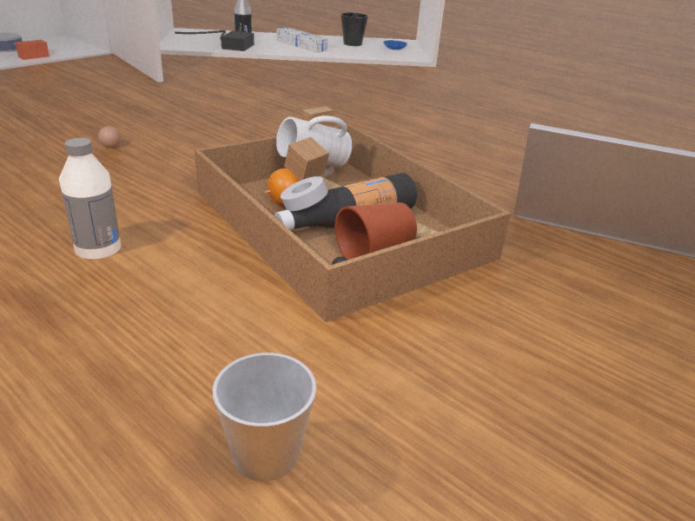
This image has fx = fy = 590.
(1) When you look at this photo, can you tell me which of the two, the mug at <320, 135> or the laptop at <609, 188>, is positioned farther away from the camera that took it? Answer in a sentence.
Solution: The mug, it's more distant.
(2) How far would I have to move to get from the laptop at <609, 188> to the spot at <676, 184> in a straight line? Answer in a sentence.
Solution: It's about 8.4cm.
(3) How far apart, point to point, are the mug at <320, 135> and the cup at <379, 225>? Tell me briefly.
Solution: Around 26.6cm.
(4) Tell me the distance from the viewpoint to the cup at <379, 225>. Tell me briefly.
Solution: Looks like 76.7cm.
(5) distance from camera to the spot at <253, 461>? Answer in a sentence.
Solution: The camera is 49.3cm from the spot at <253, 461>.
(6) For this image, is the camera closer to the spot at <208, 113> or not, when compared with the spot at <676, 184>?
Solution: No
